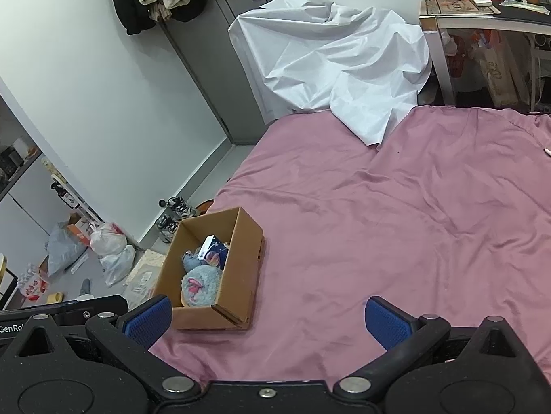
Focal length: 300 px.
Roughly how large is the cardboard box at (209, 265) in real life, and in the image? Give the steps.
Physical size ≈ 21.6 cm
Edges: (198, 329), (219, 211)
Apparent size = √((219 − 198)² + (329 − 211)²) = 120 px
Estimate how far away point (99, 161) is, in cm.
132.8
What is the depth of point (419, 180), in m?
0.486
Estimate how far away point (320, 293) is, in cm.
44.9
